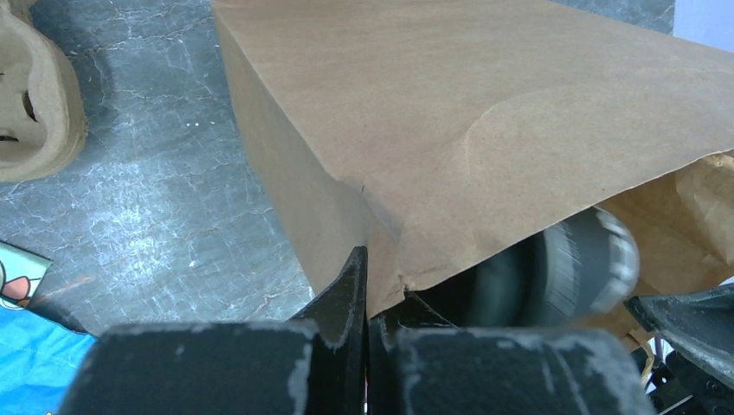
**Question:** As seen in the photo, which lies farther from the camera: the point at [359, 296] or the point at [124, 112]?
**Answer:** The point at [124, 112]

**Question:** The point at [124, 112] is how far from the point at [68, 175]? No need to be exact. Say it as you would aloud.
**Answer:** Seven centimetres

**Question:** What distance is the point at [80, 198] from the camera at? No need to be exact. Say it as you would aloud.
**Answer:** Thirty-two centimetres

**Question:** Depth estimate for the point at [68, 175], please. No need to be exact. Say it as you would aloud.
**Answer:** Thirty-one centimetres

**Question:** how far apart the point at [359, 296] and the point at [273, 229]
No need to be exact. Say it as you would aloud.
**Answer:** Thirty centimetres

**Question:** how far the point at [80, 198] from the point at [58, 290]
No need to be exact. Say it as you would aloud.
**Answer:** Eight centimetres

